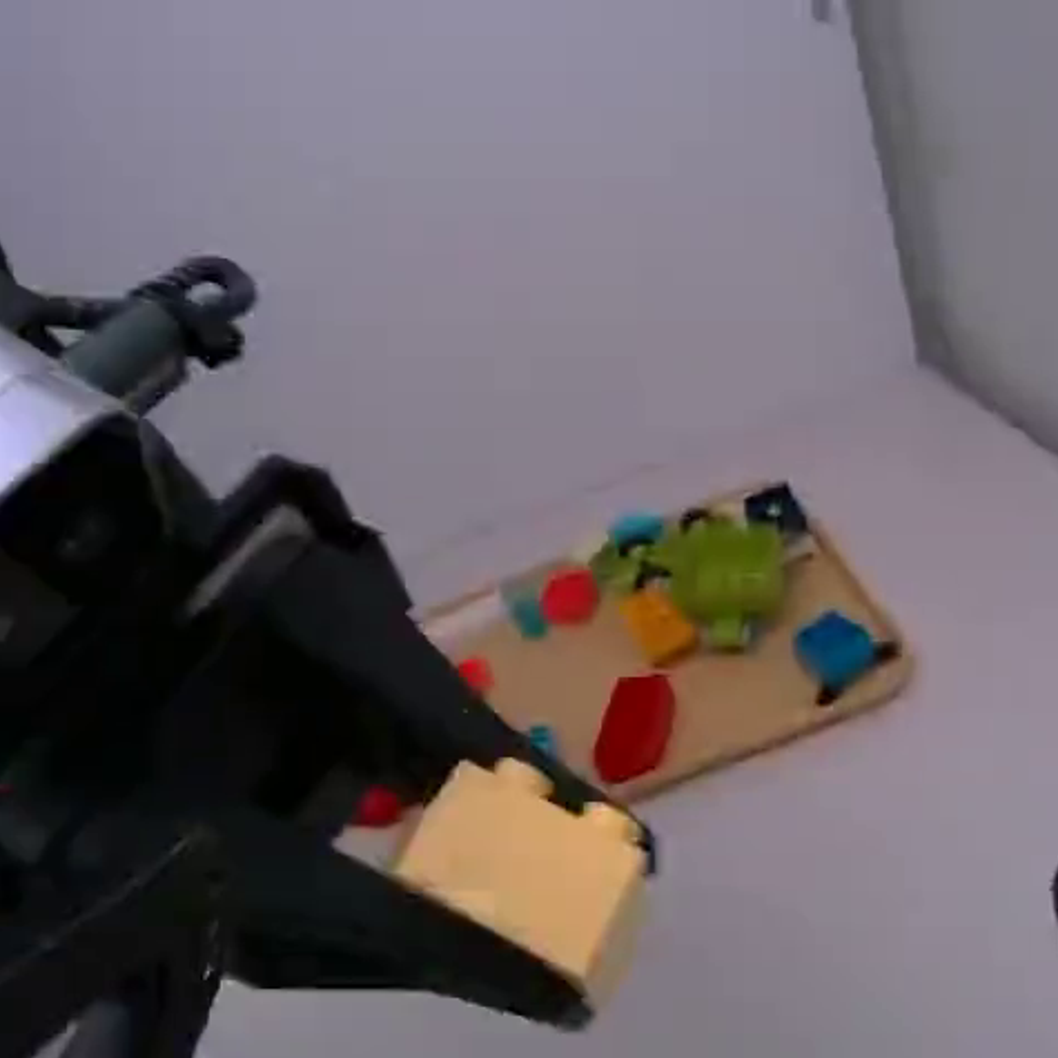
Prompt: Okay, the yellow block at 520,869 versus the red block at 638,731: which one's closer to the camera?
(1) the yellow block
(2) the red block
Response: 1

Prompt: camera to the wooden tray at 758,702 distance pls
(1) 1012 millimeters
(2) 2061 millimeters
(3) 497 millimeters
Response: 3

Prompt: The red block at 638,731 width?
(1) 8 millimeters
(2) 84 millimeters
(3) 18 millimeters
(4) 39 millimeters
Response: 4

